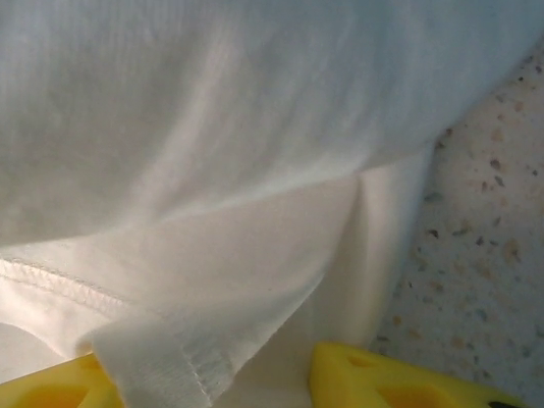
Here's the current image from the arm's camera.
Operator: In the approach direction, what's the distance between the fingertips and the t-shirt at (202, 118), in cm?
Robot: Approx. 2.7 centimeters.
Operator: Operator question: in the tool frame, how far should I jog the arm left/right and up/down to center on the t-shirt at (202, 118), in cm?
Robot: Left: 0.7 centimeters; up: 5.1 centimeters.
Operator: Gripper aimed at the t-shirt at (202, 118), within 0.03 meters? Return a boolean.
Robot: False
